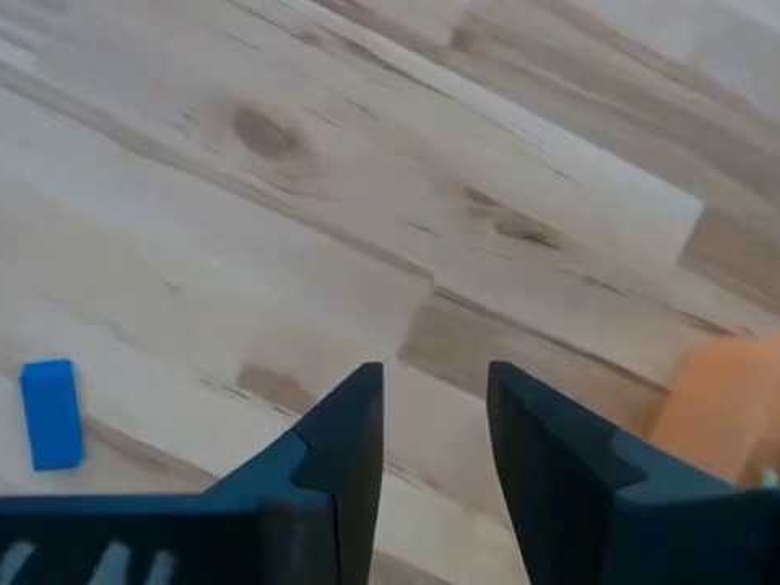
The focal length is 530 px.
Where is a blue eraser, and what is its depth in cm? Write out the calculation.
Location: (47, 376)
Edge pixels: (44, 361), (59, 469)
Size in pixels = √((59 − 44)² + (469 − 361)²) = 109 px
Real size ≈ 5.1 cm
Depth = focal length × real size / size in pixels = 530 × 5.1 / 109 = 24.8 cm
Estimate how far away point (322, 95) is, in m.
0.245
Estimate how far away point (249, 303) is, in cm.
24.7
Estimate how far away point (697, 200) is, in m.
0.252
